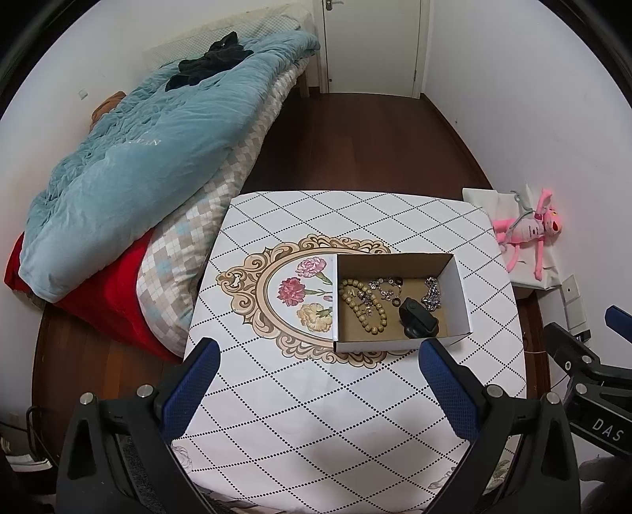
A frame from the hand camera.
<question>In terms of depth, which comes first from the camera: the surface at (x=336, y=65) or the surface at (x=312, y=217)?</question>
<answer>The surface at (x=312, y=217)</answer>
<question>Out of the surface at (x=117, y=295) and the surface at (x=390, y=431), which one is the farther away?</question>
<answer>The surface at (x=117, y=295)</answer>
<question>Find the depth of the surface at (x=132, y=281). Round it. Say it as you would aloud.</question>
<answer>Thirty-five centimetres</answer>
<question>camera distance: the surface at (x=277, y=305) less than the surface at (x=286, y=473)?</question>
<answer>Nope</answer>
<question>Measure how far the surface at (x=336, y=65) and the surface at (x=312, y=217) are from each other. Round it. Say it as you would aloud.</question>
<answer>Two hundred centimetres</answer>
